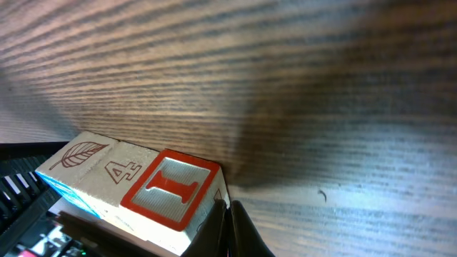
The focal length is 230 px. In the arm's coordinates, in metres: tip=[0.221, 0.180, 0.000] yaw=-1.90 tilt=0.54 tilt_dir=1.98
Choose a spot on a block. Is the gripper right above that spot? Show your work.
Block: pixel (167, 202)
Spot straight below the gripper: (236, 190)
Gap right in the image ≈ -0.018 m
Gap up in the image ≈ 0.013 m, after correcting for the viewing angle (in raw pixels, the point is below the landing spot)
Image right, in the arm's axes = (cos(yaw), sin(yaw)) = (cos(-1.90), sin(-1.90)) = (-0.323, -0.946)
Image up, in the arm's axes = (-sin(yaw), cos(yaw)) = (0.946, -0.323)
Move = gap right × image right + gap up × image up = -0.018 × (-0.323, -0.946) + 0.013 × (0.946, -0.323) = (0.018, 0.013) m
Target = tip + move = (0.221, 0.180) + (0.018, 0.013) = (0.239, 0.193) m
Length of the move = √(0.018² + 0.013²) = 0.022 m
Lined up (within 0.02 m)? 0.022 ≥ 0.02, so no
